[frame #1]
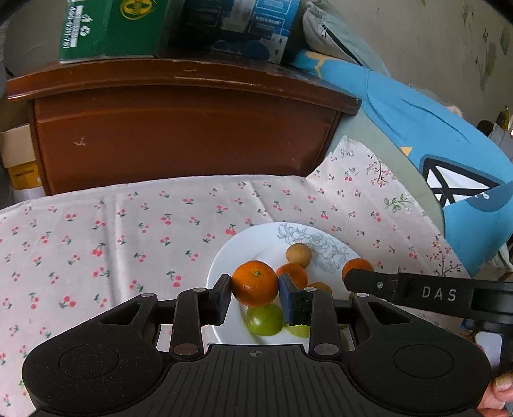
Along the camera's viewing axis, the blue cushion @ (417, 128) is 251 mm out.
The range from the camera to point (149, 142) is 259 mm.
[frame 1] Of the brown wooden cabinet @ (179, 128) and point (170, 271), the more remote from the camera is the brown wooden cabinet @ (179, 128).
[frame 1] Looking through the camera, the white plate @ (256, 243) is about 259 mm away.
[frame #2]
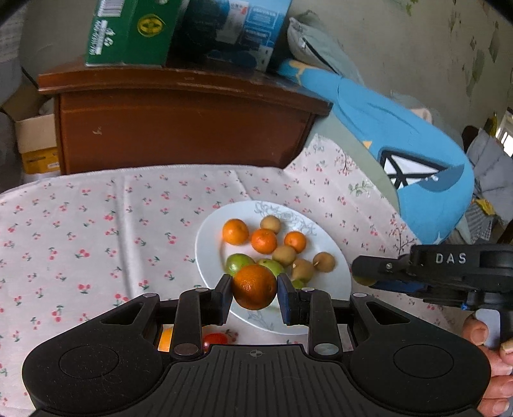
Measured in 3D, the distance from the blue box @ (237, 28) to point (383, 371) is 604 mm.
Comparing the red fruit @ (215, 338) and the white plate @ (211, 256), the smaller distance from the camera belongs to the red fruit.
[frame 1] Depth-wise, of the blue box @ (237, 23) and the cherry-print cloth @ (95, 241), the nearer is the cherry-print cloth.
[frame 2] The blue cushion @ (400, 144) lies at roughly 295 mm from the camera.
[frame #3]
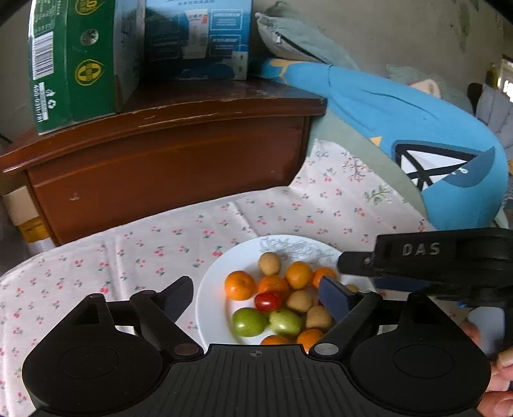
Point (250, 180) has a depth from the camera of 388 mm.
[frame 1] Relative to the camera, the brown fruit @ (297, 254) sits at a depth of 242 mm.
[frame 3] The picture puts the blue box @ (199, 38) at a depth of 373 mm.
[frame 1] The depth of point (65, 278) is 170 mm.
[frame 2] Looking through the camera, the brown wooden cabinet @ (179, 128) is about 331 mm away.
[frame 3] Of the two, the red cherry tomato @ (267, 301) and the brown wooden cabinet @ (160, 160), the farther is the brown wooden cabinet.
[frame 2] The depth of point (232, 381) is 49 mm.
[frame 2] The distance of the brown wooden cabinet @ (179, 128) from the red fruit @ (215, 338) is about 293 mm.
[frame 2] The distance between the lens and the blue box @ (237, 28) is 410 mm.
